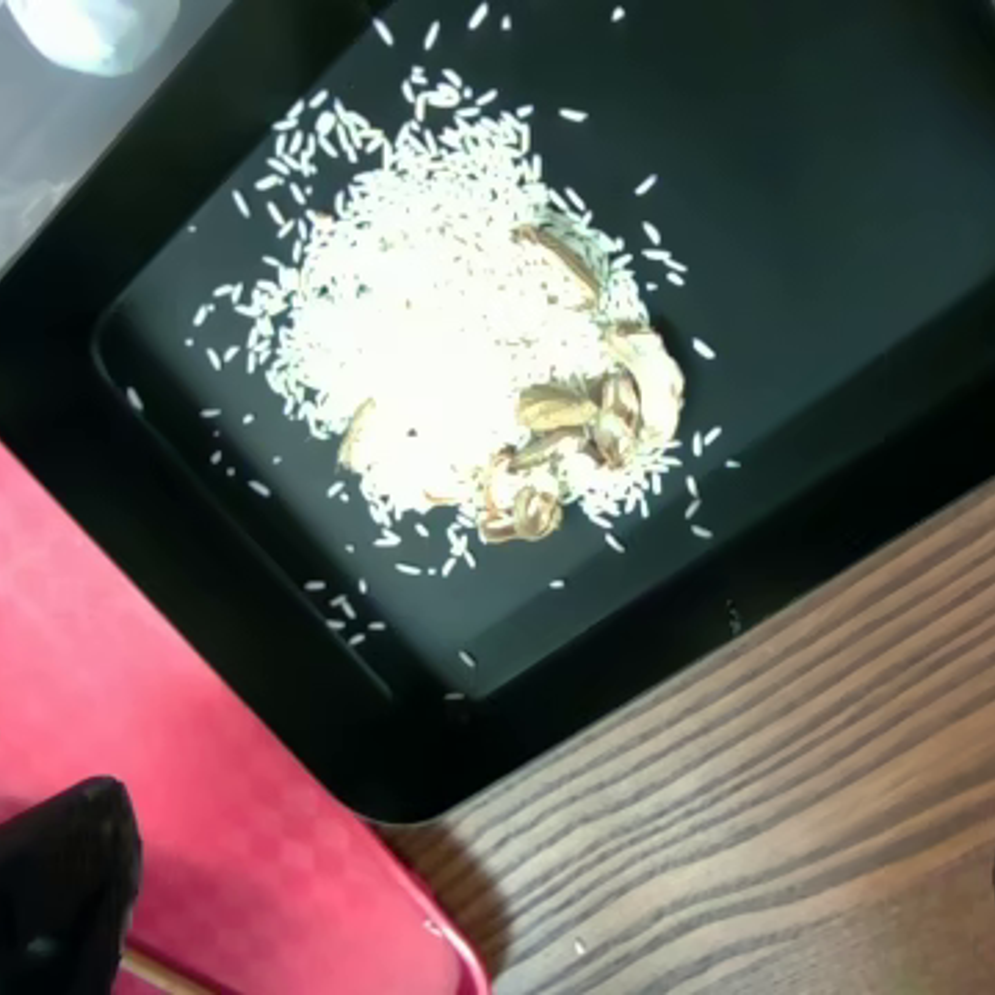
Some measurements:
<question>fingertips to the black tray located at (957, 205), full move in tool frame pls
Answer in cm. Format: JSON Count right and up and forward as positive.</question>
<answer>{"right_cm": 9.5, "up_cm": 4.5, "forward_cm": 15.7}</answer>
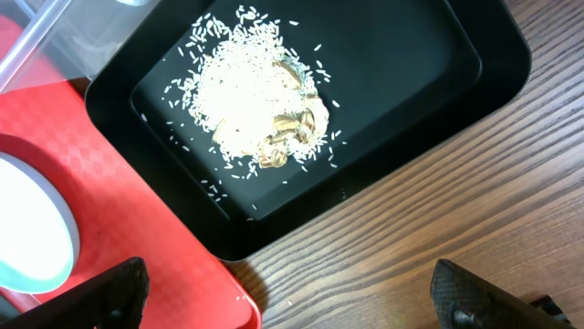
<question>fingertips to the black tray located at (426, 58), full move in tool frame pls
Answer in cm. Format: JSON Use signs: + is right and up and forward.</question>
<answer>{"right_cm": 9.9, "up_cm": 5.2, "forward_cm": 15.5}</answer>
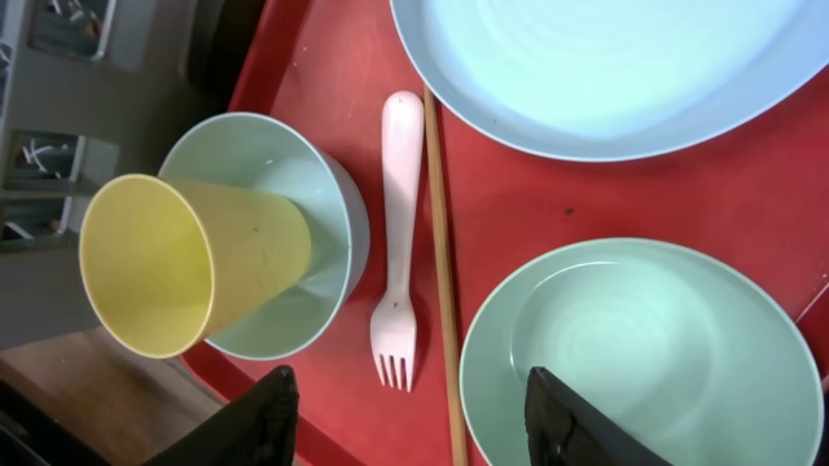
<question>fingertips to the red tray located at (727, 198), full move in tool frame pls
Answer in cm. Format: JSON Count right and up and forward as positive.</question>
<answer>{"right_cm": 13.3, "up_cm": 1.1, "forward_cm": 9.4}</answer>
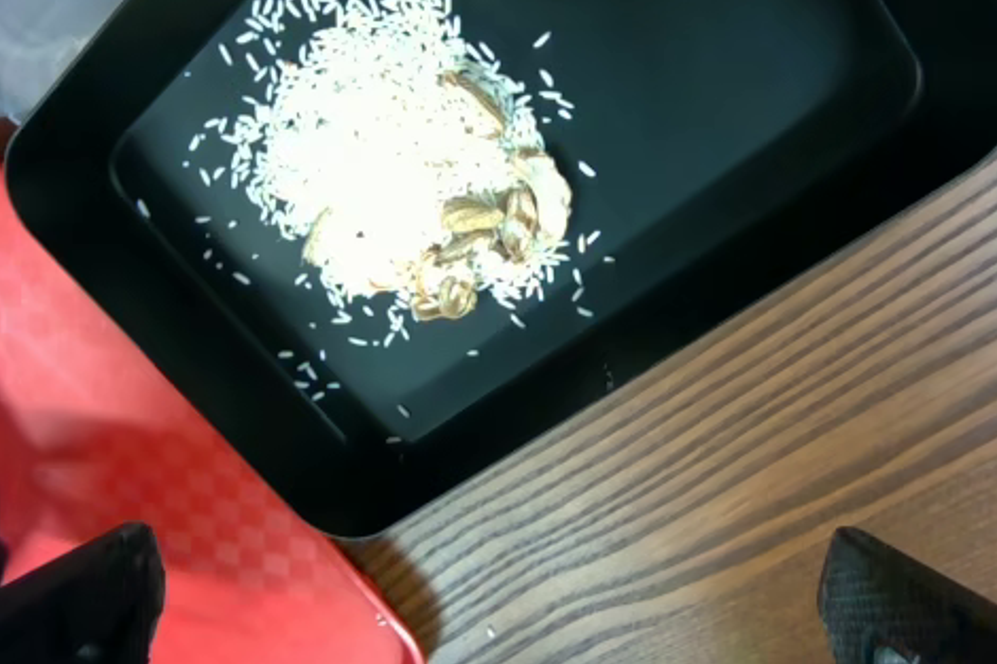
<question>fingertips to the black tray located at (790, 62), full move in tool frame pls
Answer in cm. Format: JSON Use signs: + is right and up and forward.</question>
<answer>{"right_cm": 9.3, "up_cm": 5.1, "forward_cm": 15.6}</answer>
